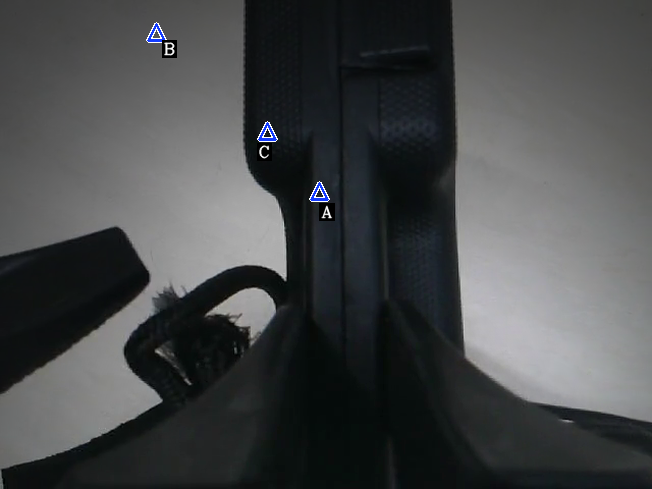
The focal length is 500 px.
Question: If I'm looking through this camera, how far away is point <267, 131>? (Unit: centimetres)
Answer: around 12.4 centimetres

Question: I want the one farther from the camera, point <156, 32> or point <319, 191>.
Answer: point <156, 32>

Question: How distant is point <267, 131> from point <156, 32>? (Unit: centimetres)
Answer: around 30.7 centimetres

